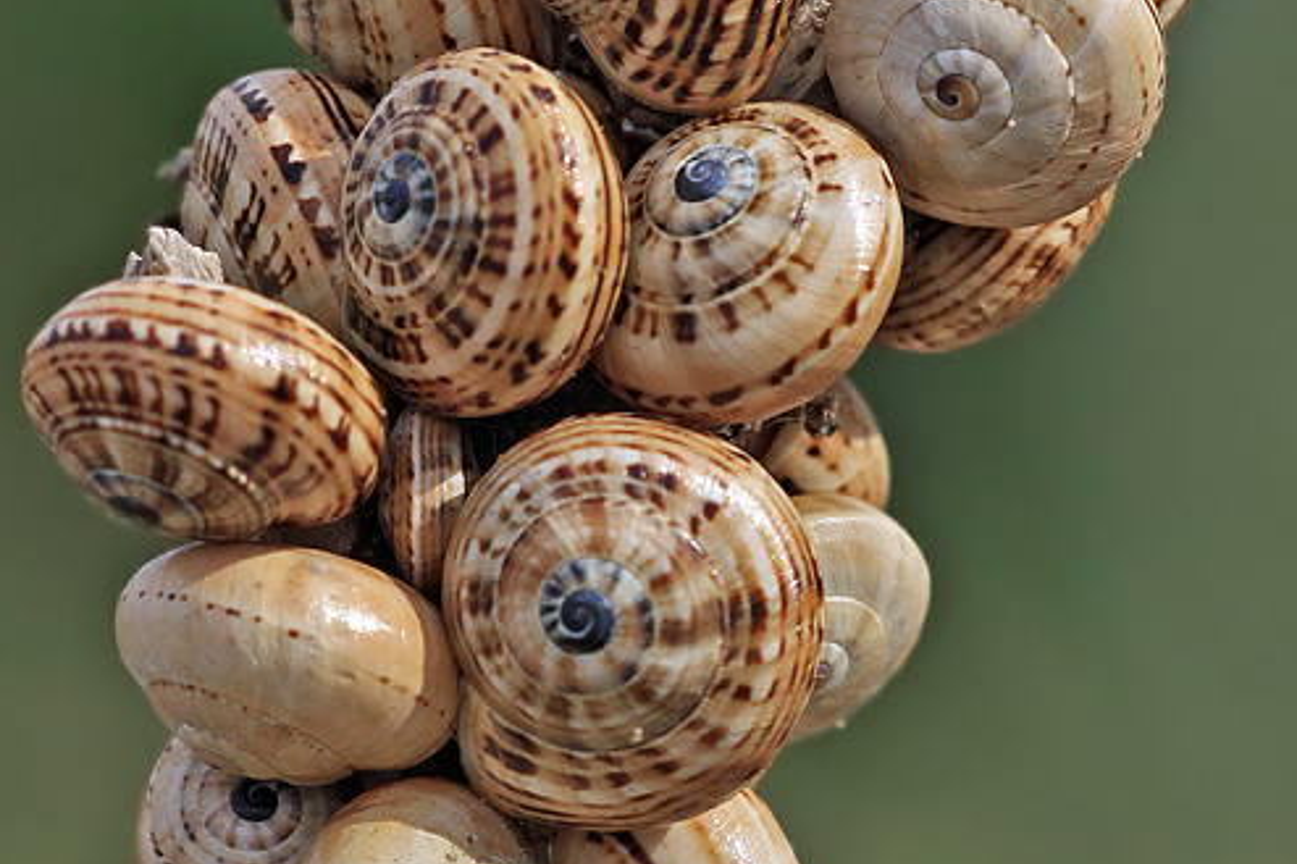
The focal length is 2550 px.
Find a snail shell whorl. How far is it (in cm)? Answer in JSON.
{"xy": [626, 623], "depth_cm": 9.4}
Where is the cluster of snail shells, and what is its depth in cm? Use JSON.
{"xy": [563, 487], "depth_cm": 9.5}
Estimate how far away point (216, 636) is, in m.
0.096
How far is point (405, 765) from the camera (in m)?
0.101
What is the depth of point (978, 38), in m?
0.099
